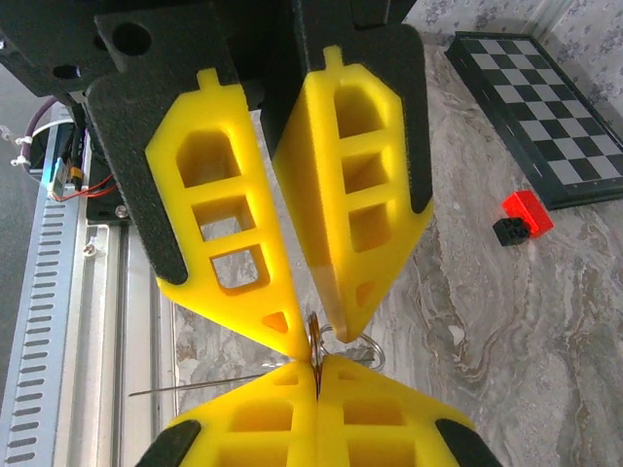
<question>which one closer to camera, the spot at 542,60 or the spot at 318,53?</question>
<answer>It's the spot at 318,53.</answer>
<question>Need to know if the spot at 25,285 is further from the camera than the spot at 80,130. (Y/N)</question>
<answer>N</answer>
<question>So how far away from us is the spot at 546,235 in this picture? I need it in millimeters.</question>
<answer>About 519 mm from the camera.</answer>
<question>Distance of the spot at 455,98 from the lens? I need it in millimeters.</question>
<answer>I'd estimate 634 mm.</answer>
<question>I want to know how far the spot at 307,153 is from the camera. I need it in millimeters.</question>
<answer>I'd estimate 86 mm.</answer>
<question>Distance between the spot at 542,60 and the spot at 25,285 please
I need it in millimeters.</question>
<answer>Best guess: 840 mm.</answer>
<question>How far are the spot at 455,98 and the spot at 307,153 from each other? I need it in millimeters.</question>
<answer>It comes to 634 mm.</answer>
